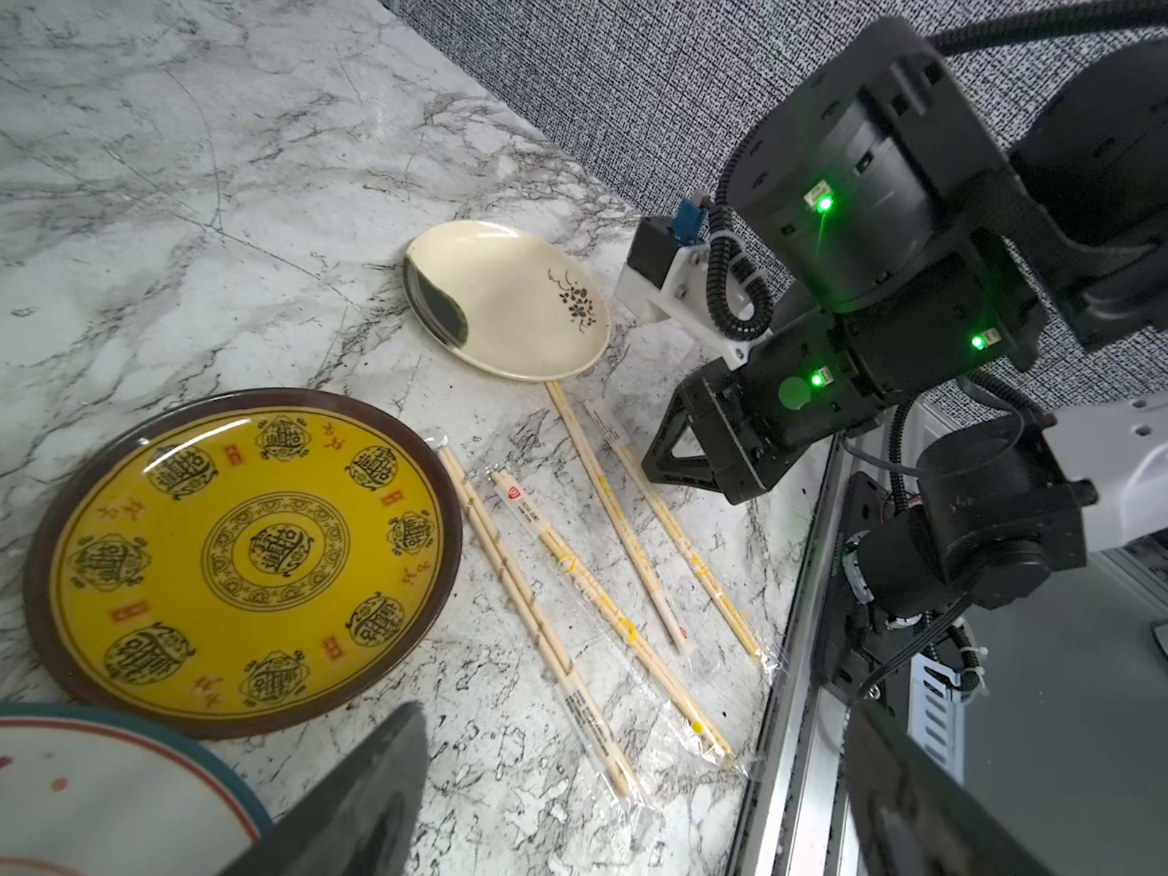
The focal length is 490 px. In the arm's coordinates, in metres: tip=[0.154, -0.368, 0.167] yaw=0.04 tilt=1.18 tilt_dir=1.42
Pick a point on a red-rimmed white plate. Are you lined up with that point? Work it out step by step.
Red-rimmed white plate: pixel (62, 789)
Spot straight below the gripper: (472, 797)
Gap right in the picture: about -0.125 m
Gap up in the picture: about -0.003 m
Picture right, in the arm's axes = (cos(yaw), sin(yaw)) = (cos(0.04), sin(0.04)) = (0.999, 0.040)
Picture up, in the arm's axes = (-sin(yaw), cos(yaw)) = (-0.040, 0.999)
Move = gap right * picture right + gap up * picture up = -0.125 * (0.999, 0.040) + (-0.003) * (-0.040, 0.999) = (-0.125, -0.008) m
New position = tip + move = (0.154, -0.368) + (-0.125, -0.008) = (0.029, -0.376) m
Length of the move = sqrt((-0.125)^2 + (-0.008)^2) = 0.125 m
Lined up (within 0.02 m)? 0.125 >= 0.02, so no
